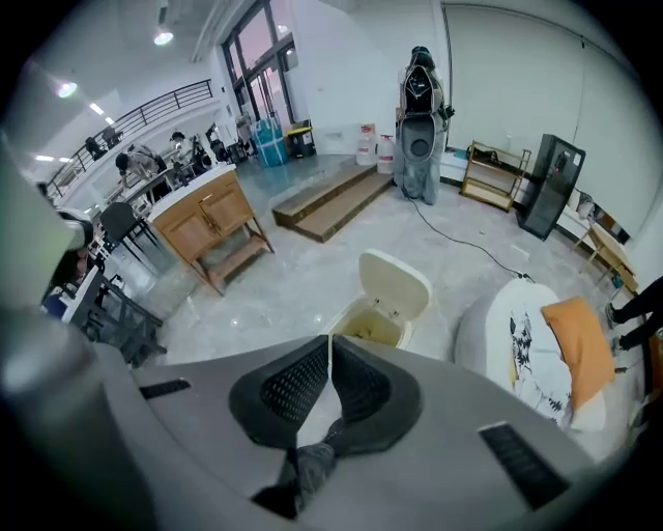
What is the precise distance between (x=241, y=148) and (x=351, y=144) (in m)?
4.759

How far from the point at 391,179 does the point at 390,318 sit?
2.011m

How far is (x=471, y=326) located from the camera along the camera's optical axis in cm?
55.6

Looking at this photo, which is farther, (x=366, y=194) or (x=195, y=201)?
(x=366, y=194)

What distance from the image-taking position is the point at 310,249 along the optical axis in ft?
4.319

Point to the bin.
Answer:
(369,324)

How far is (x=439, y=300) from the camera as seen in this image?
832 millimetres

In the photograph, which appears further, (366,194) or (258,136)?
(258,136)

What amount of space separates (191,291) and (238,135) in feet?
19.233

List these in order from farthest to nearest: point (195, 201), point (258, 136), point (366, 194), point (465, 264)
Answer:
point (258, 136), point (366, 194), point (465, 264), point (195, 201)

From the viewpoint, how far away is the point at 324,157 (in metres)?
2.498

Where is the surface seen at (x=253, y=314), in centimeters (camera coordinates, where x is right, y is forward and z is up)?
(-53.7, 97.4, -35.3)

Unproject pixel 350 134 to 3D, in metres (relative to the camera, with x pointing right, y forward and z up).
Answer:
(0.296, 2.113, 2.074)

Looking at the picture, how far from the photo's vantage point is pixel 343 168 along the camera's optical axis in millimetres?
2061

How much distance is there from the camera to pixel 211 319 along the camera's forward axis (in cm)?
98.2

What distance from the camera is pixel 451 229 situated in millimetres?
1218

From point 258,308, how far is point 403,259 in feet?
3.550

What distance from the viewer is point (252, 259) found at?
135.1 cm
